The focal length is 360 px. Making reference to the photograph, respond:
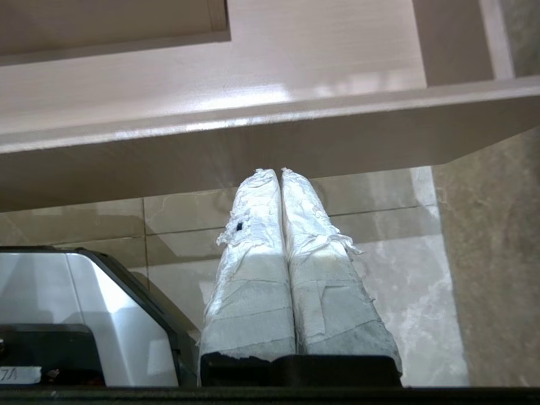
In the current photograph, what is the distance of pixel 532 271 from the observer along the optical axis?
510mm

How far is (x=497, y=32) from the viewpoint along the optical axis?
1.203 feet

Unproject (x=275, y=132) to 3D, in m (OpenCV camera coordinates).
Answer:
(0.004, -0.055, 0.287)

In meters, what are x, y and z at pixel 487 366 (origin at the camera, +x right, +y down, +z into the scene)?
(0.371, 0.280, 0.636)

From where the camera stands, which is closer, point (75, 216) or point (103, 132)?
point (103, 132)

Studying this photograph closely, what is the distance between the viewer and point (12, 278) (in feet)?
1.406

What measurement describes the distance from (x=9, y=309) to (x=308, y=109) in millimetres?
434

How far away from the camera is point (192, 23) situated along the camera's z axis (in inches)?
17.85

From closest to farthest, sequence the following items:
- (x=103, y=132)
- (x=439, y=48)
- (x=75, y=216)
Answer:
(x=103, y=132), (x=439, y=48), (x=75, y=216)

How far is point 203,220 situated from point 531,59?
54.1 centimetres

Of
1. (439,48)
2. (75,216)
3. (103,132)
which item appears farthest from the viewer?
(75,216)

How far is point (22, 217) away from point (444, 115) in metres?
0.708

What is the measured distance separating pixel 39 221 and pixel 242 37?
50.6 cm

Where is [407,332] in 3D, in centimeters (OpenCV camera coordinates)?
(25.8, 24.5, 69.7)

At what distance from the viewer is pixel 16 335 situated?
423mm

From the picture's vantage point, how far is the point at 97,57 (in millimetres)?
464

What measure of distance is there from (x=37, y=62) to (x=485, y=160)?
0.663m

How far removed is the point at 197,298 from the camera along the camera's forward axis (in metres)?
0.674

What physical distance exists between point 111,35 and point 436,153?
0.430 m

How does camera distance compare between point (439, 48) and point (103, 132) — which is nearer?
point (103, 132)

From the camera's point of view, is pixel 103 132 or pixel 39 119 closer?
pixel 103 132

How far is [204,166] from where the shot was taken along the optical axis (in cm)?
36.3

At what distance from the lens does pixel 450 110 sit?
0.284m
